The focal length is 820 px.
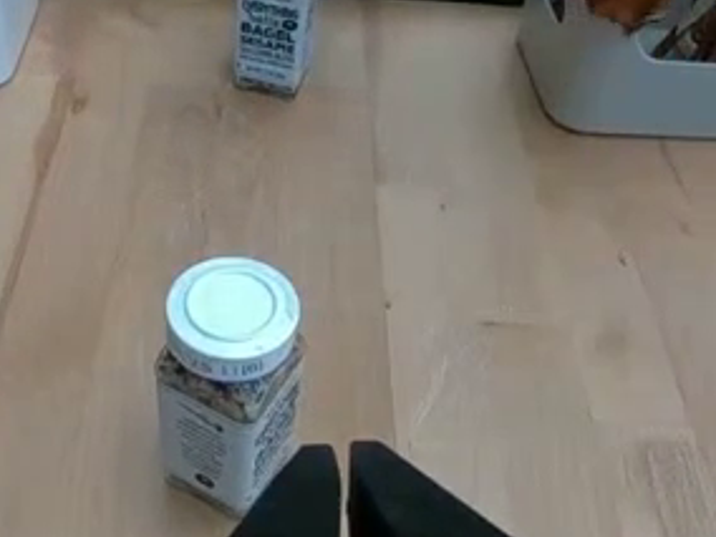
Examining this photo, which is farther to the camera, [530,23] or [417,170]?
[530,23]

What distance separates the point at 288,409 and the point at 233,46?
333 millimetres

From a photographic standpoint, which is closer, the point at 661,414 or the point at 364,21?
the point at 661,414

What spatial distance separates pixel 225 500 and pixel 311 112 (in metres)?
0.280

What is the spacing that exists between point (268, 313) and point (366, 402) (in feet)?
0.410

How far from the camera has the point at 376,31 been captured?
596 mm

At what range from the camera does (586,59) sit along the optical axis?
0.509m

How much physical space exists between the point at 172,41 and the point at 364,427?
1.045ft

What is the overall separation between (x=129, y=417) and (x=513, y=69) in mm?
370

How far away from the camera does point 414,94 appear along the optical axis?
1.802 feet

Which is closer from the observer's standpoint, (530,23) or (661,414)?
(661,414)

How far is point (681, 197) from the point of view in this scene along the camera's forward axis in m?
0.512

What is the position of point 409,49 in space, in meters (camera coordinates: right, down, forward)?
(0.033, -0.150, 0.586)

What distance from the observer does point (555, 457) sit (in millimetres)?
372

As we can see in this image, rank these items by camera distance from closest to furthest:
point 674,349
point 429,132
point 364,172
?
1. point 674,349
2. point 364,172
3. point 429,132

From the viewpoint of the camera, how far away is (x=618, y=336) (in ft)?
1.404

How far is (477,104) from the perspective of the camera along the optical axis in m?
0.550

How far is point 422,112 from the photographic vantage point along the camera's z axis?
1.762 feet

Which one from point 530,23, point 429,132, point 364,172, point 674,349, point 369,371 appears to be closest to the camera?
point 369,371

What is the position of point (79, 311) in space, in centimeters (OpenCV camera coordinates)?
(-13.7, 2.1, 38.6)

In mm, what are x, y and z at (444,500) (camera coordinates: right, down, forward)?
(9, 25, 88)

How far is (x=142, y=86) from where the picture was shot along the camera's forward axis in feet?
1.686

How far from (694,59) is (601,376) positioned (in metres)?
0.238
